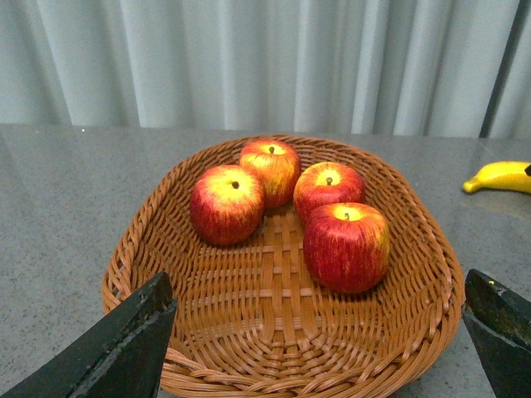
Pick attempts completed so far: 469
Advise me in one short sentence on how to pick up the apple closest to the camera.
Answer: Lower the open gripper over it from above and close gently around its sides, keeping clear of the apple behind it.
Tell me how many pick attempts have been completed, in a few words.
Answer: 469 pick attempts
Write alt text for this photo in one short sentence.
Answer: Four red apples sit in a round woven basket on a grey speckled surface, with a banana off to the right.
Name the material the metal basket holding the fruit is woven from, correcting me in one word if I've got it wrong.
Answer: Wicker
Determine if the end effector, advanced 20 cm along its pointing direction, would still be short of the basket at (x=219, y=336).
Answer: No.
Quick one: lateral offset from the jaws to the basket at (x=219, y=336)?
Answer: Left: 5.1 cm.
